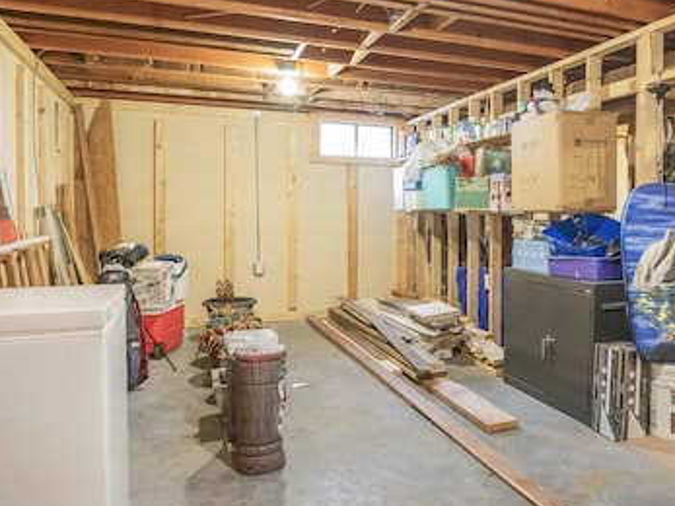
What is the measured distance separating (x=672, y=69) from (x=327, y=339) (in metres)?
3.80

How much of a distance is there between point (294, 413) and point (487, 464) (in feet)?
4.39

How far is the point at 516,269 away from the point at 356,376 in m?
1.44

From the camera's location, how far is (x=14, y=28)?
4.13 meters

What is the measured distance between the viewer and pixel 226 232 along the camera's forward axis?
656 centimetres

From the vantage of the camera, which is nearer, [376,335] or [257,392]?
[257,392]

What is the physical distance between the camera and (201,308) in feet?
21.6

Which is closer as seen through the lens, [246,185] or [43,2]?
[43,2]

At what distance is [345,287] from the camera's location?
6.88m

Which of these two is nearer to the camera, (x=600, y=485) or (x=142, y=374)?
(x=600, y=485)

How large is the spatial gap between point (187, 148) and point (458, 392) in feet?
13.4

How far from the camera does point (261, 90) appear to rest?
5776mm

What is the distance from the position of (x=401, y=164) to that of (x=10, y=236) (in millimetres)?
3510

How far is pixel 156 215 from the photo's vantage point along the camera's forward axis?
641 cm

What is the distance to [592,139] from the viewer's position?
3230mm

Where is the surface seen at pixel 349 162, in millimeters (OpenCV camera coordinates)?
(174, -1063, 6766)

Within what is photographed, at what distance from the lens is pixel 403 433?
321 centimetres

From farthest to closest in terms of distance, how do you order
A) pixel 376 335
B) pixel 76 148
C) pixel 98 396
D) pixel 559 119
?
pixel 76 148, pixel 376 335, pixel 559 119, pixel 98 396

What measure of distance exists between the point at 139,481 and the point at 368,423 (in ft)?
3.89

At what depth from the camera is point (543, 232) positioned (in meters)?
3.54

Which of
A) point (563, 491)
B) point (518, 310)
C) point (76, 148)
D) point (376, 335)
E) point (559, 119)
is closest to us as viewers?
point (563, 491)

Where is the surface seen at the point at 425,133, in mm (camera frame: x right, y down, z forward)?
(977, -1314, 6167)

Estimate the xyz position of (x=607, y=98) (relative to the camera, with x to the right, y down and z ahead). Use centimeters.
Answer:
(175, -101, 343)
